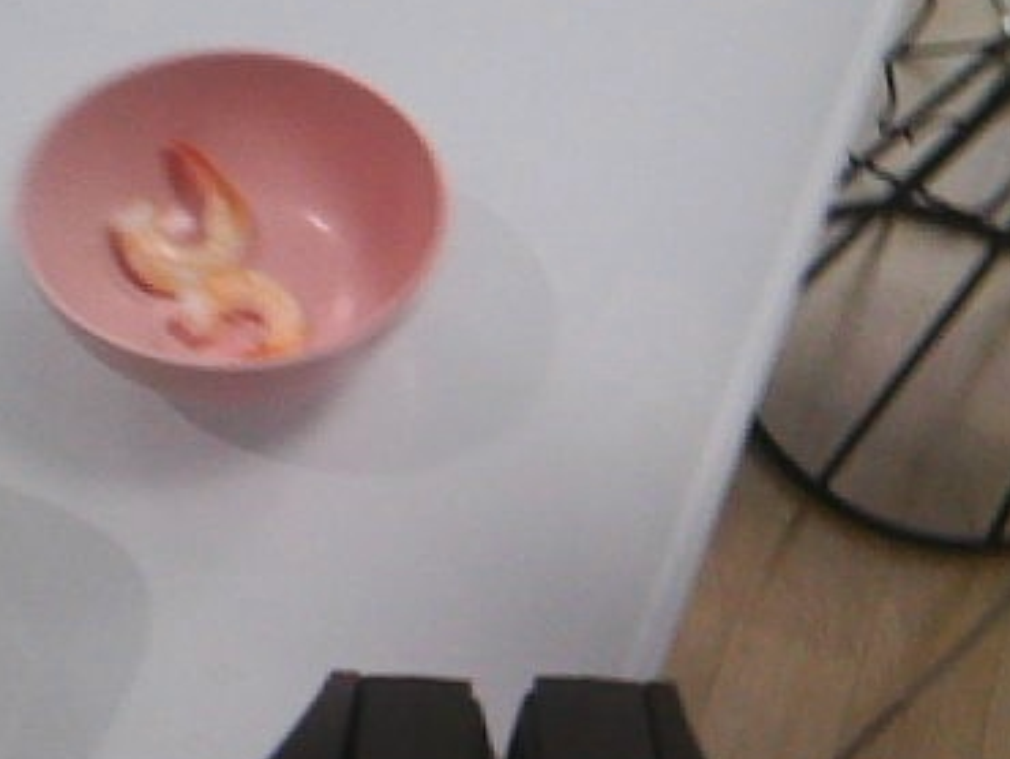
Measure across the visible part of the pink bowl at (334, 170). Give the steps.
True span ≈ 13.1 cm
Edge pixels: (17, 211), (443, 211)
Apparent span = 443 − 17 = 426 px
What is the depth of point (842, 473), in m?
1.457
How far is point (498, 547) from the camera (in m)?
0.436
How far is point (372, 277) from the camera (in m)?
0.462
